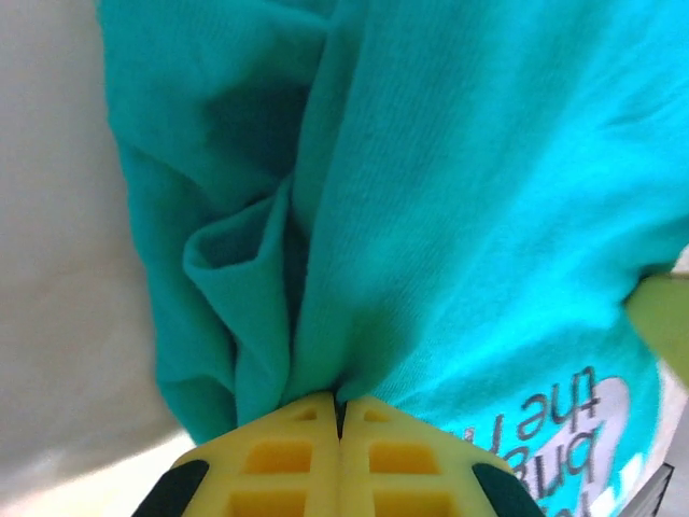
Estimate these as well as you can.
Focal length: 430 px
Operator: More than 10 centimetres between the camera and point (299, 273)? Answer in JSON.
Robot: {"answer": false}
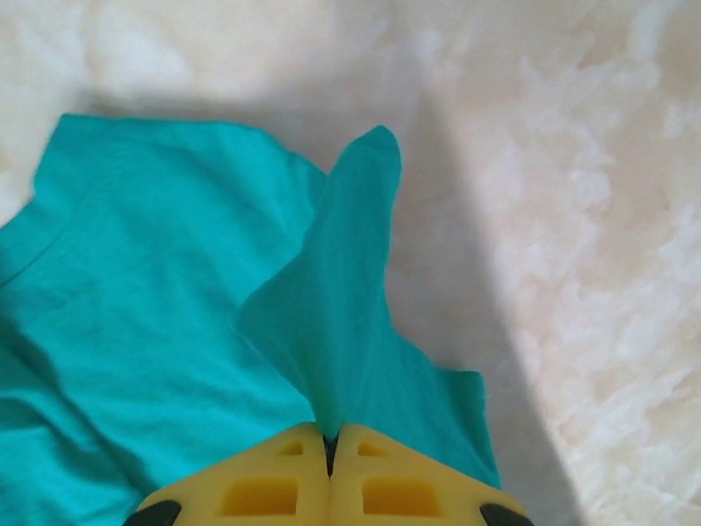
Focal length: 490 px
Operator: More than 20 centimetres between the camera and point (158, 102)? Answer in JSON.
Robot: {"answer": false}
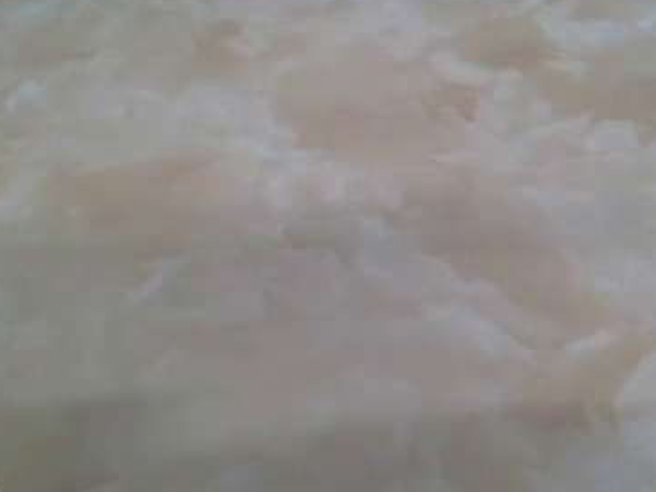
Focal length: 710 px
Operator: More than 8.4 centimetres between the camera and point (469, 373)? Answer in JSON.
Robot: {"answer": true}
